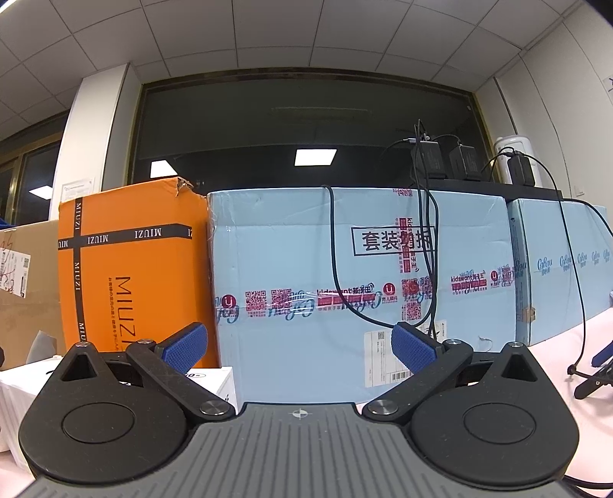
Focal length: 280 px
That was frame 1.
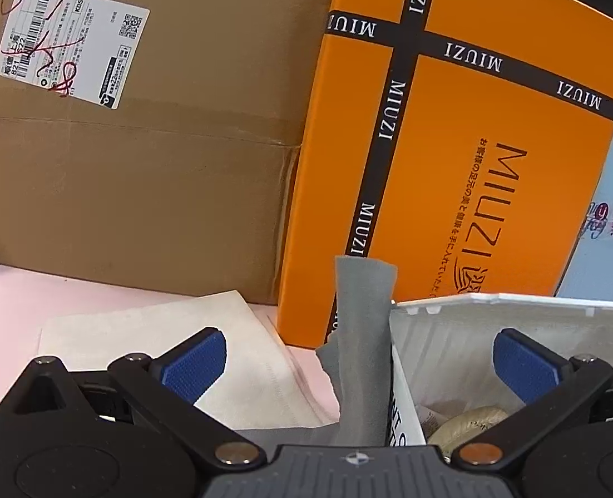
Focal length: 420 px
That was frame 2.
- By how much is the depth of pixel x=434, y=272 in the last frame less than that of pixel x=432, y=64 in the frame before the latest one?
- 65.8 inches
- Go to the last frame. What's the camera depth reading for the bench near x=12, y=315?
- 10.7 inches
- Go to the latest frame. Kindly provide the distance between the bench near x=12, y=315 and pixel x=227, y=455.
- 12.2 inches
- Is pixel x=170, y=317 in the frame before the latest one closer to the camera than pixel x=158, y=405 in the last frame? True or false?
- false
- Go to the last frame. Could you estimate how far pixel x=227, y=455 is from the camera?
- 2.5 inches
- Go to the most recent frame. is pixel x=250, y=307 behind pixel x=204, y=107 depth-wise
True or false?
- true
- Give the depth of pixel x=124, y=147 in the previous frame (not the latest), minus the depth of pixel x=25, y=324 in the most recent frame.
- 60.8 inches
